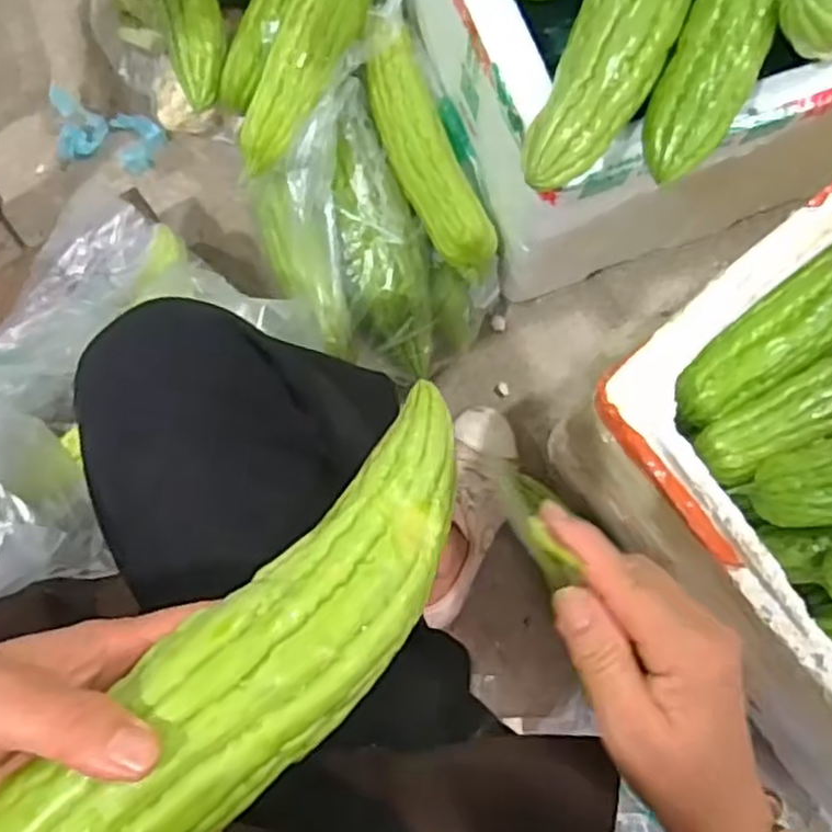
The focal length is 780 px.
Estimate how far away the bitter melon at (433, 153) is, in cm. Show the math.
Edges: (370, 33), (478, 279)
True size ≈ 25.5 cm
Apparent size = √((478 − 370)² + (279 − 33)²) = 269 px
Distance from the camera = focal length × true size ÷ apparent size = 780 × 25.5 ÷ 269 = 73.9 cm
